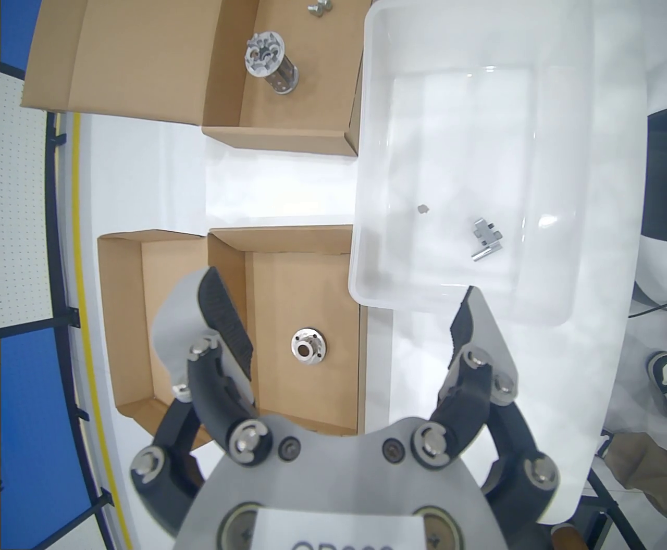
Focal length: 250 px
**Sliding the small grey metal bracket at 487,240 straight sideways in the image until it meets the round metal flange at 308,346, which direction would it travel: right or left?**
left

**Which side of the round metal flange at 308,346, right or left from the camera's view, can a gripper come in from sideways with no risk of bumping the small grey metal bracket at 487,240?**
left

